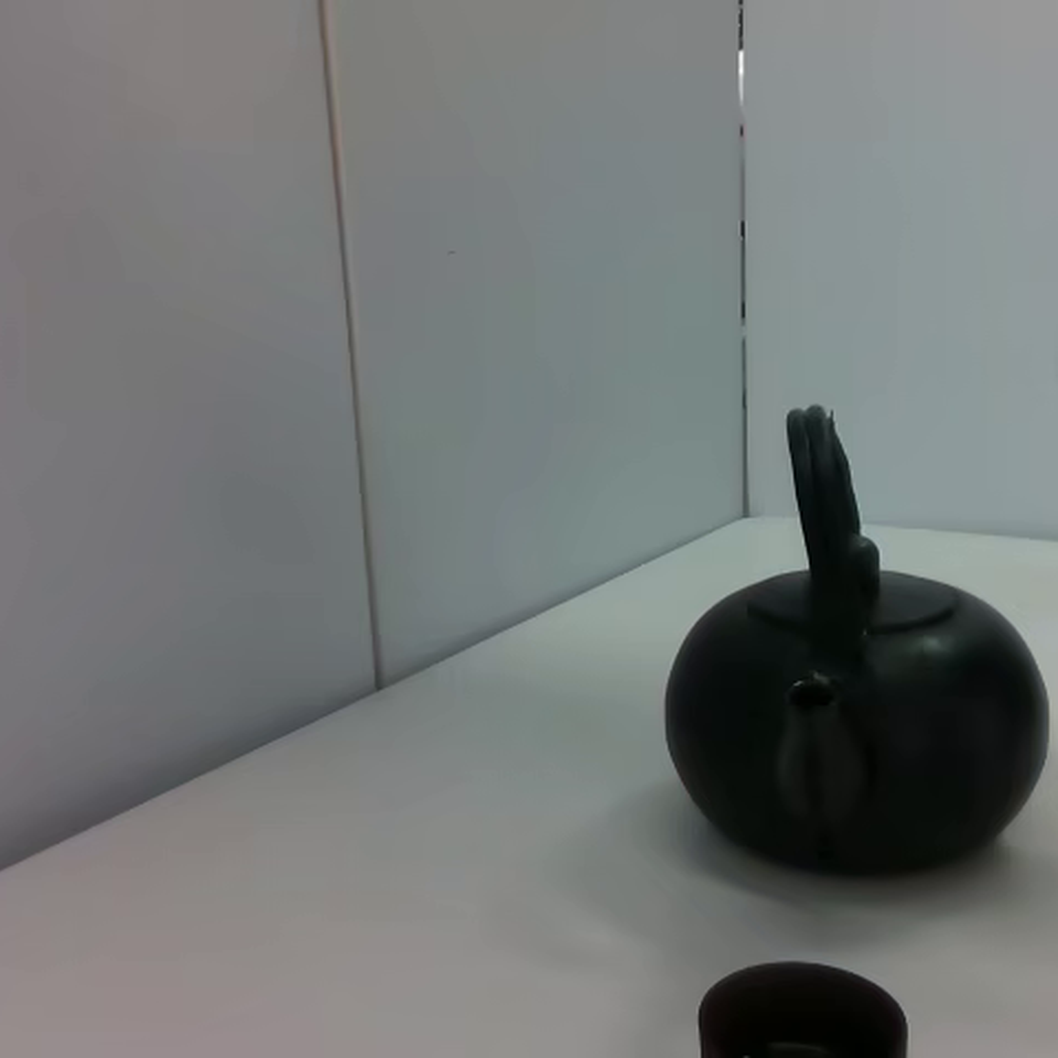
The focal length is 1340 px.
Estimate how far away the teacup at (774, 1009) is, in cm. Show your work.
True size ~ 5.0 cm
Opposite edges: (699, 1009), (902, 1009)
Size in the image = 902 - 699 = 203 px
Depth = focal length * true size / size in the image = 1340 * 5.0 / 203 = 33.0 cm
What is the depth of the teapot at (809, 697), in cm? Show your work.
True size ~ 11.6 cm
Opposite edges: (692, 799), (940, 584)
Size in the image = sqrt((940 - 692)**2 + (799 - 584)**2) = 328 px
Depth = focal length * true size / size in the image = 1340 * 11.6 / 328 = 47.4 cm
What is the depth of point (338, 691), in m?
0.646
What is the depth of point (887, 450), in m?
0.939
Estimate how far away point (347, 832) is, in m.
0.513
